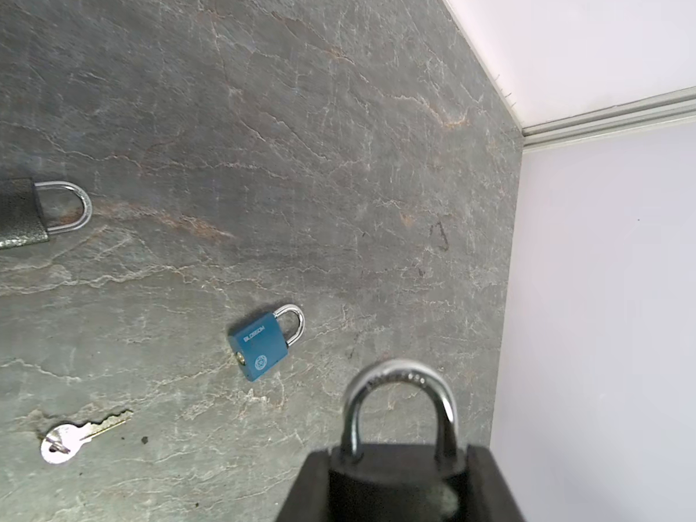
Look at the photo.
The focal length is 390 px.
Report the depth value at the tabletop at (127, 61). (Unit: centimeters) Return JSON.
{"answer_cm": 25.8}
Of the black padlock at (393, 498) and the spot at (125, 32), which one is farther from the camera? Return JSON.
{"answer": "spot at (125, 32)"}
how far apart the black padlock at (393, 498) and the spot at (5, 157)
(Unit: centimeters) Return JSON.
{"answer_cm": 25.0}
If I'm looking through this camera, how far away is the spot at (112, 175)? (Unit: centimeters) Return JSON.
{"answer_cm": 25.2}
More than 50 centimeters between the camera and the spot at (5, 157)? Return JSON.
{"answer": false}
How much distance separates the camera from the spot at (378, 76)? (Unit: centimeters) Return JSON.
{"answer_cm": 42.6}
